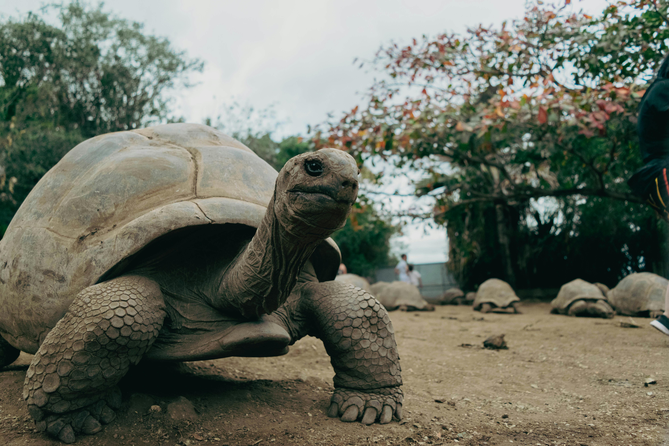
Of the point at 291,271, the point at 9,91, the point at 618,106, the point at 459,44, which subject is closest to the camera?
the point at 291,271

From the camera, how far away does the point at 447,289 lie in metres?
12.8

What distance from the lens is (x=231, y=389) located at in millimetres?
2277

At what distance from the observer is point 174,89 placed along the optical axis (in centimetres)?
1541

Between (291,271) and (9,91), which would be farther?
(9,91)

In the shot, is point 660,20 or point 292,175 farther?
point 660,20

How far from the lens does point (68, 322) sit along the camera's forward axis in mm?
1651

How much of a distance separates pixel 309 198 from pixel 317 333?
3.30ft

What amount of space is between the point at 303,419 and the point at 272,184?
114 centimetres

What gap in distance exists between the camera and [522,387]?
253 cm

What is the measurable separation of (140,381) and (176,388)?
19 centimetres

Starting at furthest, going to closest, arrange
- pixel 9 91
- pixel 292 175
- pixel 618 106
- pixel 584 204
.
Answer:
pixel 9 91 → pixel 584 204 → pixel 618 106 → pixel 292 175

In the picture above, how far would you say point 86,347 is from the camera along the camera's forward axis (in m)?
1.59

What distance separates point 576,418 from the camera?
1.92 m

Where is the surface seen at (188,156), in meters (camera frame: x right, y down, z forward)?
(-0.73, -0.33, 2.24)

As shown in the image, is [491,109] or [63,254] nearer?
[63,254]

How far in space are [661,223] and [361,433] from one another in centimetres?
791

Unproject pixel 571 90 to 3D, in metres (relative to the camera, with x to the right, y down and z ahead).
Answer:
(2.54, -1.42, 4.86)

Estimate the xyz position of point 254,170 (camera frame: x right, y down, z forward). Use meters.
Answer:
(-0.41, -0.27, 2.33)

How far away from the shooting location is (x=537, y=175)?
7953 millimetres

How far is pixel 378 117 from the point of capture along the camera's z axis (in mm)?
5883

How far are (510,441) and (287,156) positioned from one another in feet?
53.1

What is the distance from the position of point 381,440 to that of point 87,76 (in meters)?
15.5
